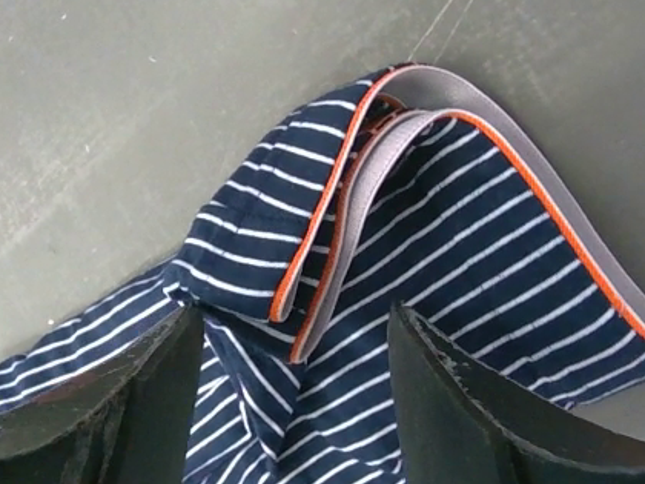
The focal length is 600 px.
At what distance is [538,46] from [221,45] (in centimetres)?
8.8

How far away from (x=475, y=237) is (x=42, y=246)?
0.559 feet

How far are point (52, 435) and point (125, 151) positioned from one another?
14.5 centimetres

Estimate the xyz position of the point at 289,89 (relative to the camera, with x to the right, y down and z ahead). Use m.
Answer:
(-0.009, -0.043, 0.171)

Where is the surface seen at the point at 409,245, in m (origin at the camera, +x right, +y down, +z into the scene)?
(0.021, 0.001, 0.150)

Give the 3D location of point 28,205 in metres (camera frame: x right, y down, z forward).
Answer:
(-0.113, -0.014, 0.228)

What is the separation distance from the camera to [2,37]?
0.212m

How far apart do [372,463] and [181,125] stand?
0.387 feet

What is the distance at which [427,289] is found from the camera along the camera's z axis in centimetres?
14.9

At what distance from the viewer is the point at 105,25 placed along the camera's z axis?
0.631 ft

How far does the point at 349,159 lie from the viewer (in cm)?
13.2

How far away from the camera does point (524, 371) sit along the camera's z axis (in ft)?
0.461

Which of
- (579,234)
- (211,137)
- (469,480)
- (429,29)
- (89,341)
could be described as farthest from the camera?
(89,341)

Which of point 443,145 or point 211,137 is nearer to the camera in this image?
point 443,145

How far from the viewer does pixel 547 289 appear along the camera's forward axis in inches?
5.20

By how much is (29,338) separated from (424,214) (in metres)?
0.184

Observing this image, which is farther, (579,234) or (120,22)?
(120,22)

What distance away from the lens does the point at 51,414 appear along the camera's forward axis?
0.081 metres

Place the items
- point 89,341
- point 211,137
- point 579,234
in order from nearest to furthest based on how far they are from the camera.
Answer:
point 579,234 → point 211,137 → point 89,341

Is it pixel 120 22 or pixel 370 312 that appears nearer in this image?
pixel 370 312

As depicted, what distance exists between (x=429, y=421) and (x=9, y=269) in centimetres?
20.6

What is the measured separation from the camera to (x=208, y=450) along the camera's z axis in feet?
0.640

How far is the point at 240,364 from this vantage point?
0.162 meters
